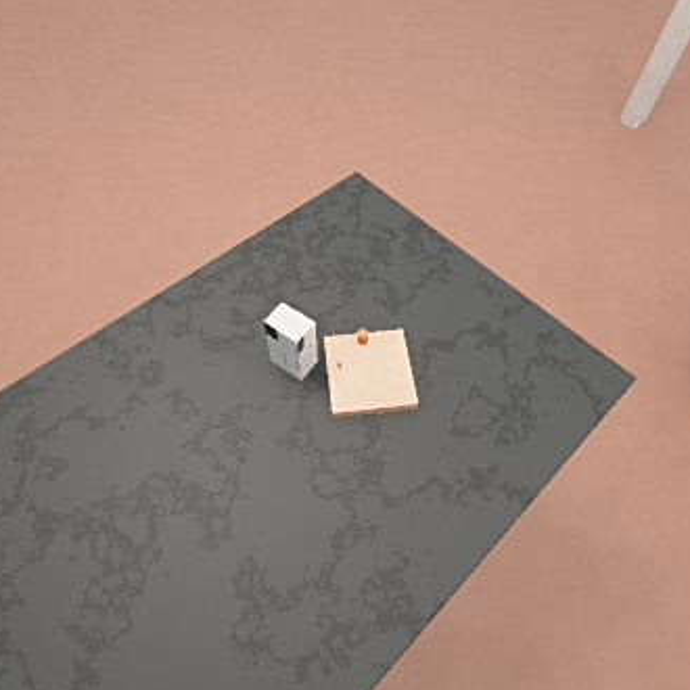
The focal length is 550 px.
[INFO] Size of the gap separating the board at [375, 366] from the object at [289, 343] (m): 0.012
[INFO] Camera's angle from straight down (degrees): 31
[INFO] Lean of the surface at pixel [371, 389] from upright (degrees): 90
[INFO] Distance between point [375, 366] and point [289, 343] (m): 0.128
